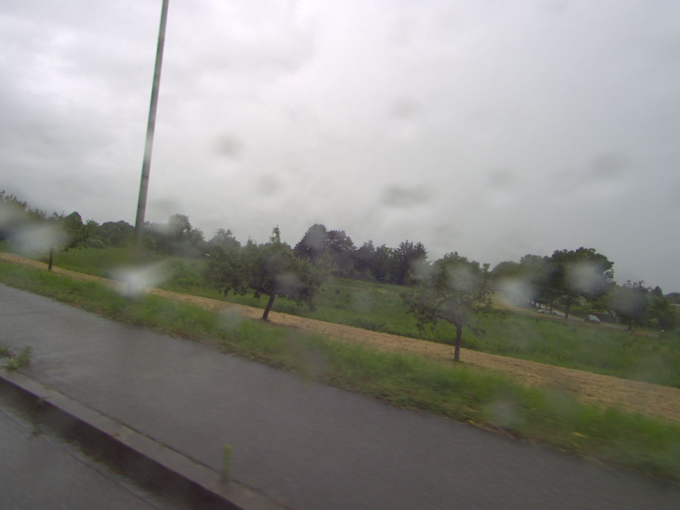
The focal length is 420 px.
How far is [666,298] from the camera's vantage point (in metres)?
78.2

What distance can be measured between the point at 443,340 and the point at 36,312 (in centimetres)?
2542

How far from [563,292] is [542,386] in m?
65.2

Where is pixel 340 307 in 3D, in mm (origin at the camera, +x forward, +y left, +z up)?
(38970, -22, -4669)

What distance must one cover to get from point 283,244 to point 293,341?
8.43 m

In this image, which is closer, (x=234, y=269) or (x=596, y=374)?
(x=234, y=269)

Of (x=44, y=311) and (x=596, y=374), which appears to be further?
(x=596, y=374)

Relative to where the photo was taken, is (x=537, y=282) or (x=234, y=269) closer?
(x=234, y=269)

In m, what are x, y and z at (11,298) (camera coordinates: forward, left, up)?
(7.33, 5.92, -0.75)

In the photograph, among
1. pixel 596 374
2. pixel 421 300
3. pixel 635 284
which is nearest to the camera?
pixel 421 300

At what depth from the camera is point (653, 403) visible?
15.0m

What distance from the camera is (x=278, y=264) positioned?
20712mm

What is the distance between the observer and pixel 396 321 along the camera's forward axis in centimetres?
3382

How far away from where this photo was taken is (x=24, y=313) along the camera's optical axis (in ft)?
20.6

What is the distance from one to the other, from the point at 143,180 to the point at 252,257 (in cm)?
1254

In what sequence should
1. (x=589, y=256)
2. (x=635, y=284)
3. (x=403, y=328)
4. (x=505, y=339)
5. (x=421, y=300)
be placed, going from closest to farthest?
(x=421, y=300)
(x=505, y=339)
(x=403, y=328)
(x=635, y=284)
(x=589, y=256)

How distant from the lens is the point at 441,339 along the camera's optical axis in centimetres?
2855

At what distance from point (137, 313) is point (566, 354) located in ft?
92.5

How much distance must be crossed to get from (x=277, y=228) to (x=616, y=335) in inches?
2208

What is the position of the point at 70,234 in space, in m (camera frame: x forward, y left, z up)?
(32.75, 21.51, 1.57)

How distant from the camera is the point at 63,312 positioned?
21.9 feet

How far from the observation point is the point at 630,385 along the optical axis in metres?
20.0

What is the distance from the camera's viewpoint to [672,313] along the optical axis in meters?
77.2
